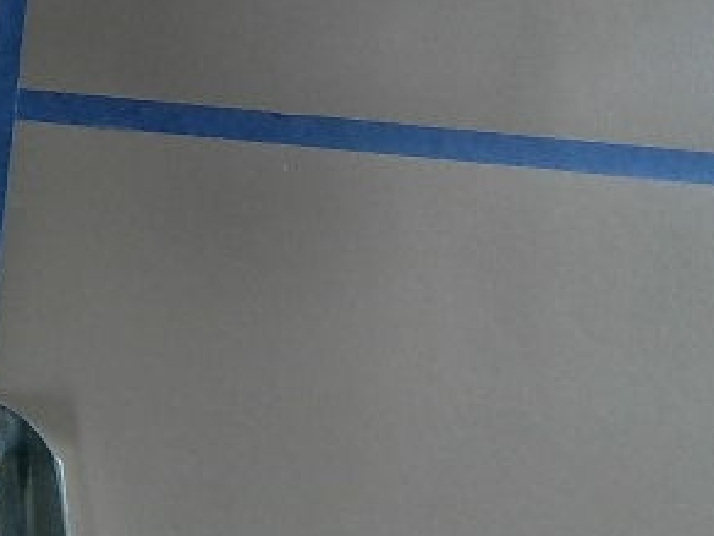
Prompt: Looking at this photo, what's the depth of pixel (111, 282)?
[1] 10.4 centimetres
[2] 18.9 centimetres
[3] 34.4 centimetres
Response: 3

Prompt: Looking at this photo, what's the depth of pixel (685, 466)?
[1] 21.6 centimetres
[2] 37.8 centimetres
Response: 2

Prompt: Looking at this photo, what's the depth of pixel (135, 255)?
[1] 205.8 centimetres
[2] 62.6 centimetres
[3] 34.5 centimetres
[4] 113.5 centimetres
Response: 3

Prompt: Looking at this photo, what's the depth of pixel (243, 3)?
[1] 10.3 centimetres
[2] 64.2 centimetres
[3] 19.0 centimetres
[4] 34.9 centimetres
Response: 4

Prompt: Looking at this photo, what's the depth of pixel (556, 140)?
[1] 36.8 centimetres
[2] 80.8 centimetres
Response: 1

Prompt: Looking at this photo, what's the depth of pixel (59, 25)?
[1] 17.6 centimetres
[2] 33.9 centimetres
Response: 2

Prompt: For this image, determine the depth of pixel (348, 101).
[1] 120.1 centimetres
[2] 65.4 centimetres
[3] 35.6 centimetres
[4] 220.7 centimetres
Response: 3

